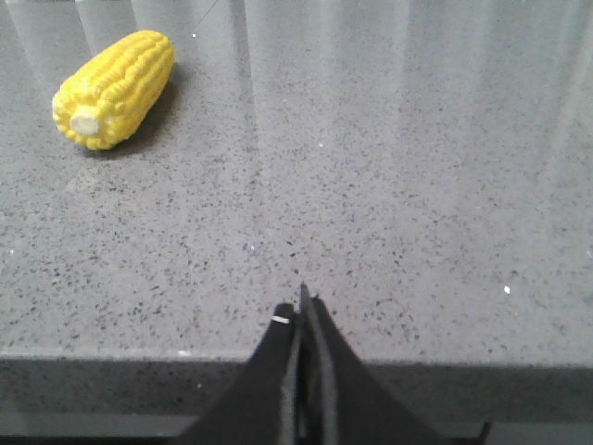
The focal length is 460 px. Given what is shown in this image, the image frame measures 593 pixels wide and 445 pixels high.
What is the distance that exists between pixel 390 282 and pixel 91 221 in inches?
6.05

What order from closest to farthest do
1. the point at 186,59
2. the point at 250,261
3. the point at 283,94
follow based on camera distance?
1. the point at 250,261
2. the point at 283,94
3. the point at 186,59

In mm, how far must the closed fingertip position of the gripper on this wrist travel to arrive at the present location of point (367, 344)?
61

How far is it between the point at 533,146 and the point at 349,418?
0.884 ft

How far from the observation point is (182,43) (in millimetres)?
500

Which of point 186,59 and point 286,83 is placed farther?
point 186,59

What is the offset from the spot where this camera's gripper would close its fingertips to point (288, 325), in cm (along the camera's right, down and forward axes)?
(-0.4, -0.8, -1.9)

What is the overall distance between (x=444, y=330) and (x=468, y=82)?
26.6cm

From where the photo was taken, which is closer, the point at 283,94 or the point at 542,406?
the point at 542,406

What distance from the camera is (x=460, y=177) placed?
0.260m

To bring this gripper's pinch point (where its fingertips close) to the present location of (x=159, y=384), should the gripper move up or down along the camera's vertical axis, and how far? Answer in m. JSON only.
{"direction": "down", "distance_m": 0.033}

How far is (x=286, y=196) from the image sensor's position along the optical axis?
9.83 inches

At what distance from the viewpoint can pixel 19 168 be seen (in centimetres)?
28.4

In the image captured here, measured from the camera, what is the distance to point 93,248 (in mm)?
219

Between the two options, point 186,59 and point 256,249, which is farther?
point 186,59

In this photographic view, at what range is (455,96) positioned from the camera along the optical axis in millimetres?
353

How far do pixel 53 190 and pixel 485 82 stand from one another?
32.8 cm

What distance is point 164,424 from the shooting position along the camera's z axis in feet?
0.604

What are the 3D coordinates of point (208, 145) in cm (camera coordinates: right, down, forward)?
(-5.6, -4.4, 30.1)

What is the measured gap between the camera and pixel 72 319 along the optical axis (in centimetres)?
18.4

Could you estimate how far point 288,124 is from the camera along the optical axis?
324 mm

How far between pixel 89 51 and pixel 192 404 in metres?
0.429

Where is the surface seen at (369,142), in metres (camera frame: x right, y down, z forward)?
(0.049, -0.045, 0.298)

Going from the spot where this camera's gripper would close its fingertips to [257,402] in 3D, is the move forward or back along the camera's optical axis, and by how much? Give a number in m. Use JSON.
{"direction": "back", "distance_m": 0.045}

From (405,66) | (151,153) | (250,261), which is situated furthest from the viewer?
(405,66)

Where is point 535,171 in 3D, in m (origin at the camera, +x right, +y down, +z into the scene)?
(0.138, -0.023, 0.262)

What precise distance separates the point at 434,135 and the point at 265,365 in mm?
252
